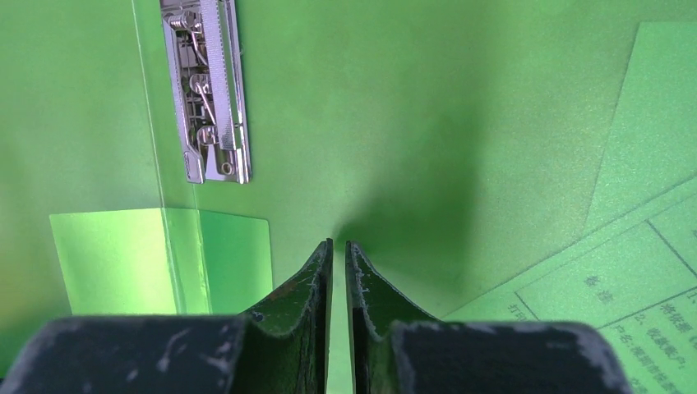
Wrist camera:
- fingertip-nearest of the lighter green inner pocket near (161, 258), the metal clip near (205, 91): the metal clip
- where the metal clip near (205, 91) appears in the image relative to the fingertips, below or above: above
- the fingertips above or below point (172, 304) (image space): above
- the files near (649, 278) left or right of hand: right
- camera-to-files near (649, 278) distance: 116 mm
